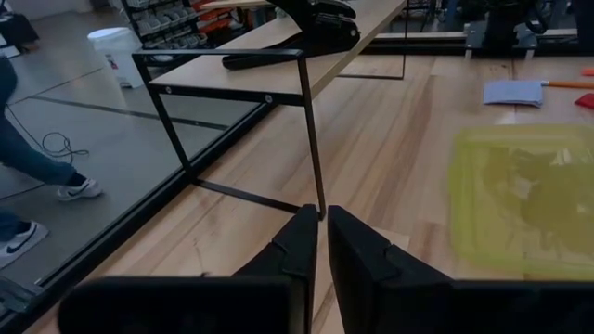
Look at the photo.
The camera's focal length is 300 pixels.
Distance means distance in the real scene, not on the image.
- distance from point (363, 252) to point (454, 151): 38.3cm.
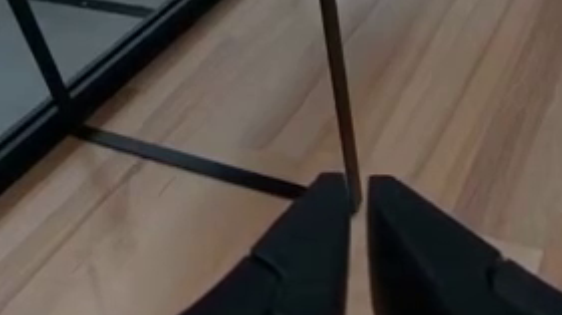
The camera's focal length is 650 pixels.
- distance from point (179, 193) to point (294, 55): 14.5cm.
